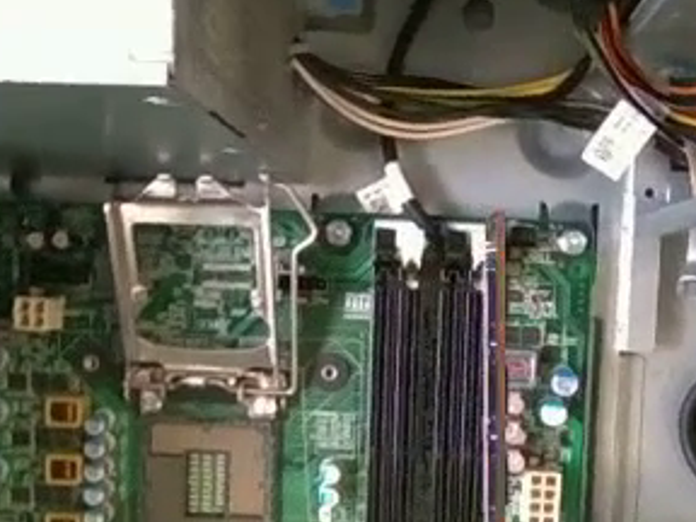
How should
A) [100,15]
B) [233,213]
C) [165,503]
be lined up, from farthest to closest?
[165,503]
[233,213]
[100,15]

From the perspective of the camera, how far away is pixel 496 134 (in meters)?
0.30

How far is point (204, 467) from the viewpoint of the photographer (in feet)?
0.98

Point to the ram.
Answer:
[489,383]

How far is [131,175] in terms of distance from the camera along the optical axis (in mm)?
295

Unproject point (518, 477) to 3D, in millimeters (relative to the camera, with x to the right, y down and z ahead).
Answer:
(53, 68, 290)

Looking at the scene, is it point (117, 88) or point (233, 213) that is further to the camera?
point (233, 213)

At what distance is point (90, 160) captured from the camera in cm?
27.0

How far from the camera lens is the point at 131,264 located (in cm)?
28.5

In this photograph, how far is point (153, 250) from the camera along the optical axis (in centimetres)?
30.2

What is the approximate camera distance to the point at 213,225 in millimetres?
300

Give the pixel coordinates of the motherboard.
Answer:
(20, 455)

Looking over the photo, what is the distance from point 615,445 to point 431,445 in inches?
2.47

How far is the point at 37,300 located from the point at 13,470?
5.6cm

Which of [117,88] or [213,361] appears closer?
[117,88]

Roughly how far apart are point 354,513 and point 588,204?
0.12 m

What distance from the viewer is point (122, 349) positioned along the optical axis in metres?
0.30

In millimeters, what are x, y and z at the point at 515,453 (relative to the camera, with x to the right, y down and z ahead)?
(52, 60, 291)

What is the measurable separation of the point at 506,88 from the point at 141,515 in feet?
0.57
